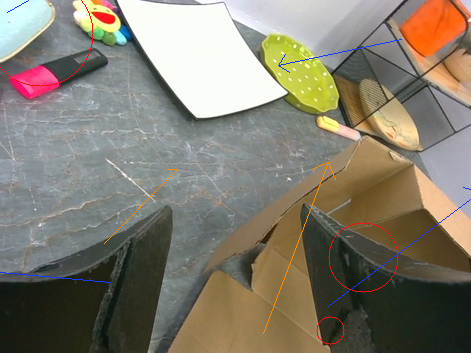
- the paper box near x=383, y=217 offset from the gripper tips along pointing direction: 36 mm
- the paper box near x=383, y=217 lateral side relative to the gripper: right
